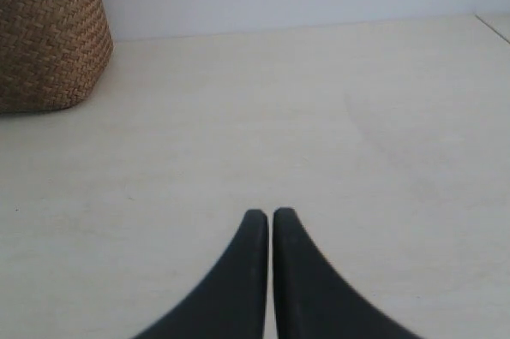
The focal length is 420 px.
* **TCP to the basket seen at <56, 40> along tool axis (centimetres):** 36.3
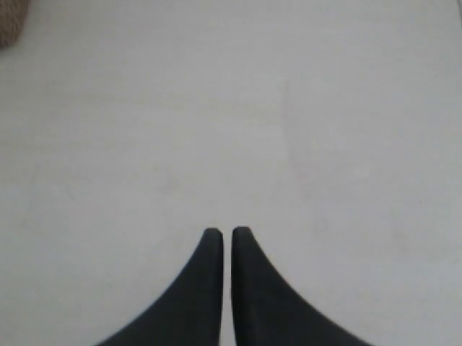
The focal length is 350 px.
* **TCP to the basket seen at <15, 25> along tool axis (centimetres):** 31.4
